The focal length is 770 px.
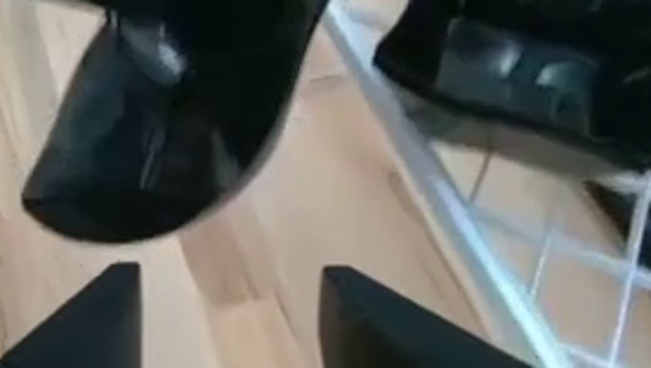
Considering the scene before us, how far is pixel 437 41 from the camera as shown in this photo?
0.285 m

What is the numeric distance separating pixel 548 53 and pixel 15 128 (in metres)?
0.307

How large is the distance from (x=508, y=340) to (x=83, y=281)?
0.754 ft

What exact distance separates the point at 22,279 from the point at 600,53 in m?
0.288

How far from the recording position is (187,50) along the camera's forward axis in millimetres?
212

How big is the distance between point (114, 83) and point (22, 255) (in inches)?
8.63

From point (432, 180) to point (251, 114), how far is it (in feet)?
0.316

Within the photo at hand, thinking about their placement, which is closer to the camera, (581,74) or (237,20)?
(237,20)

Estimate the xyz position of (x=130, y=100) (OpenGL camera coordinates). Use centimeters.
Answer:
(-5.5, 2.4, -21.1)

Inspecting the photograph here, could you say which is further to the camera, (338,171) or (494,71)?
(338,171)

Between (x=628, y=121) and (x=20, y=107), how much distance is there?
341 mm

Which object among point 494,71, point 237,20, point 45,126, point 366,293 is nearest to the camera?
point 366,293

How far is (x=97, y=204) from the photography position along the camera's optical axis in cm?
20.2

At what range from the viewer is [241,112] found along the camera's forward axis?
0.199m

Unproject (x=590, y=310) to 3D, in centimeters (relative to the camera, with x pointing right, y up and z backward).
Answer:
(13.4, -6.5, -44.0)

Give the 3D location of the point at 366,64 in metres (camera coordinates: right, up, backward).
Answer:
(0.014, 0.045, -0.296)

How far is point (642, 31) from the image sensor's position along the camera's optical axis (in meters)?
0.283

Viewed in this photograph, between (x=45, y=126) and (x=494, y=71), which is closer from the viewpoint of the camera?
(x=494, y=71)

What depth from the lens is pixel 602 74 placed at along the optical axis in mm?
284

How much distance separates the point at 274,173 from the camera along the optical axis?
0.464 meters

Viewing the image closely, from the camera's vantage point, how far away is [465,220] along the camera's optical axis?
272 millimetres

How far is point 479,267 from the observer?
263 millimetres

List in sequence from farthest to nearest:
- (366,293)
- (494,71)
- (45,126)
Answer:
(45,126), (494,71), (366,293)
